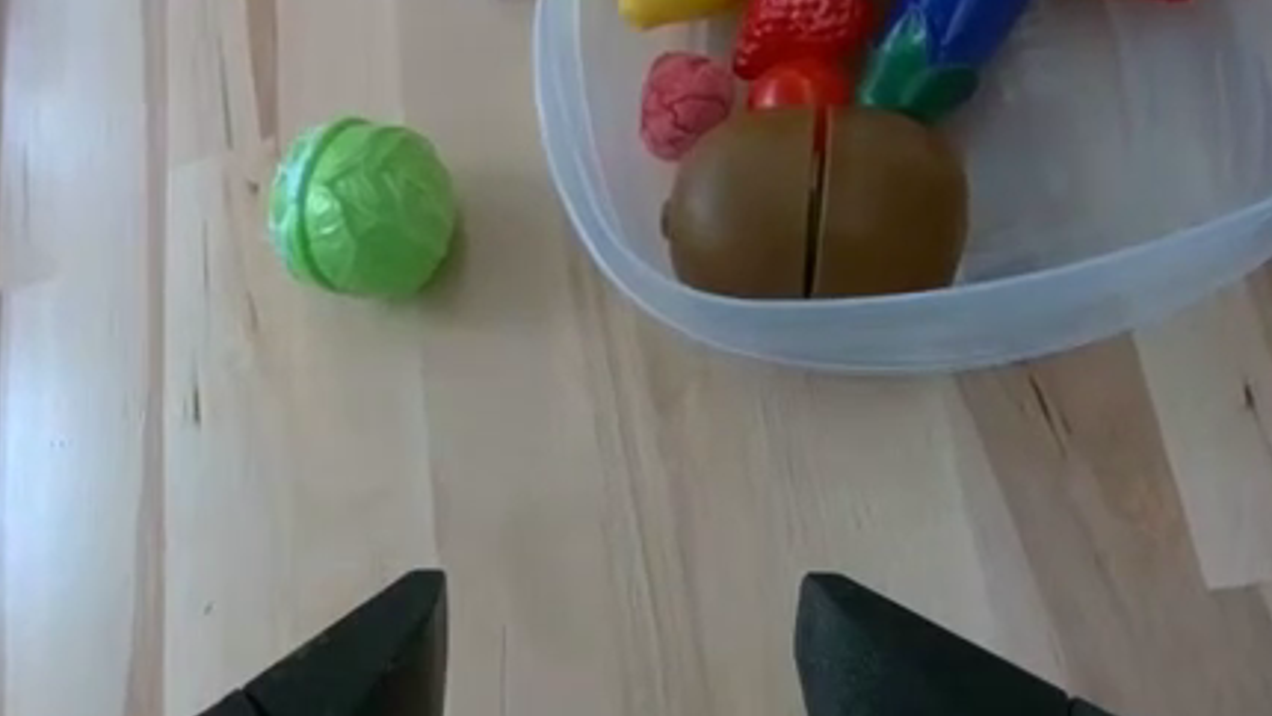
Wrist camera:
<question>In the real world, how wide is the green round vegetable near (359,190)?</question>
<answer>4.9 centimeters</answer>
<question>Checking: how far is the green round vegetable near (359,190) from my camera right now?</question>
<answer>24.6 centimeters</answer>
